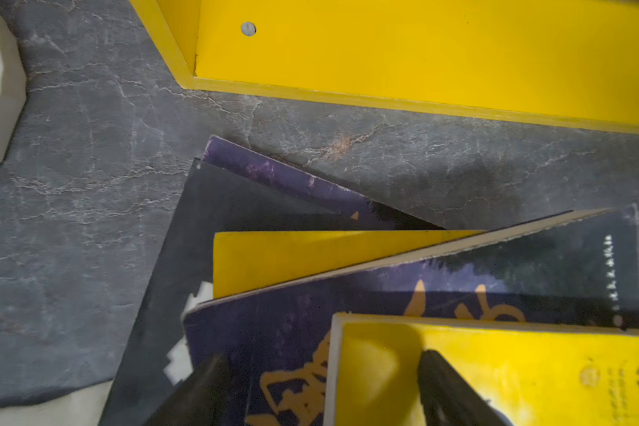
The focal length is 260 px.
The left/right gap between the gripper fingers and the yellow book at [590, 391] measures 0.10 metres to the right.
